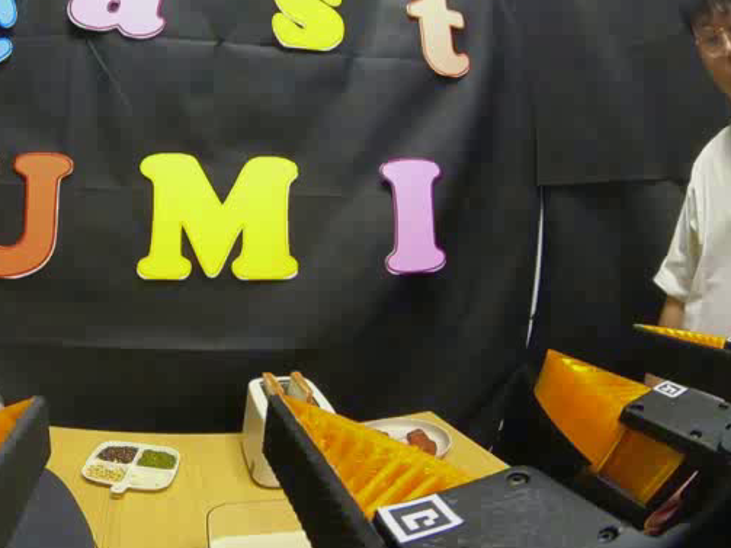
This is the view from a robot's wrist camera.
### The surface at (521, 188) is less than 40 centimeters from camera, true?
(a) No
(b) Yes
a

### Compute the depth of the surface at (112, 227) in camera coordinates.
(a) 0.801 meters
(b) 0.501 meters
a

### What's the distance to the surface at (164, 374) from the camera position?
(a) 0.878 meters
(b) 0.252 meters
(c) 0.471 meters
a

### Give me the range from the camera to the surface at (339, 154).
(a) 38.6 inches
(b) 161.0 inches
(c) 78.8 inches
a

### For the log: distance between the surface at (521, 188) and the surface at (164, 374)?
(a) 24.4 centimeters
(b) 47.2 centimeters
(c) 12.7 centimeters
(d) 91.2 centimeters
d

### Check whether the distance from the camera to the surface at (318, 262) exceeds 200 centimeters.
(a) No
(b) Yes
a

